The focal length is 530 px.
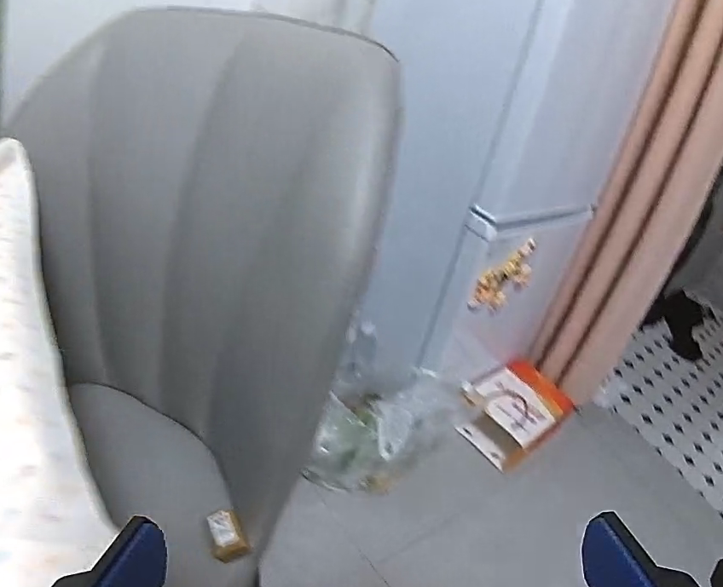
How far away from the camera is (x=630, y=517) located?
1134 millimetres

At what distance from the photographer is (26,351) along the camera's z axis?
26.5 centimetres

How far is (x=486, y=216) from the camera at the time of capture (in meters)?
0.93

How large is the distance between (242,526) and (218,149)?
0.38 meters

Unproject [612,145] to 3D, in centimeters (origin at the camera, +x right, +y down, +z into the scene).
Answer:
(55.8, -35.3, 105.9)

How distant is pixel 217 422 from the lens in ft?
1.79

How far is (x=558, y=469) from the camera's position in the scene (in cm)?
123.6

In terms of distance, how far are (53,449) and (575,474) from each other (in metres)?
1.30

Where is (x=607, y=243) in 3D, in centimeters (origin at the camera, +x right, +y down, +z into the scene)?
(59.5, -13.9, 117.9)

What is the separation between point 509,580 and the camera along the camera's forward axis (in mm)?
946

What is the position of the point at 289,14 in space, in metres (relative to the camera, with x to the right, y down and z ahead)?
(-0.152, -0.602, 0.999)

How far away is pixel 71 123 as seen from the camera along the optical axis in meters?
0.50

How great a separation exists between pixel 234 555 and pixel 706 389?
1932 mm

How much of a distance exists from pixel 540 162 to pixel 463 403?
0.51m

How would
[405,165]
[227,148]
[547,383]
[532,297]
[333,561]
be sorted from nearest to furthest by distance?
1. [227,148]
2. [333,561]
3. [405,165]
4. [532,297]
5. [547,383]

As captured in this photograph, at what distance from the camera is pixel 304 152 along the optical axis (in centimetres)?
43.1

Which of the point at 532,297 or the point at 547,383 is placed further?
the point at 547,383

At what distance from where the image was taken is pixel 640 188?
1074 millimetres

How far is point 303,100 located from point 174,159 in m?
0.16

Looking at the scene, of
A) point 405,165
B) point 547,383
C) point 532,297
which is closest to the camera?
point 405,165

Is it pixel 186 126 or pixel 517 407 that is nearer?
pixel 186 126

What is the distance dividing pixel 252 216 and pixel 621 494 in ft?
4.03

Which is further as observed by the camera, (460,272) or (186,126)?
(460,272)
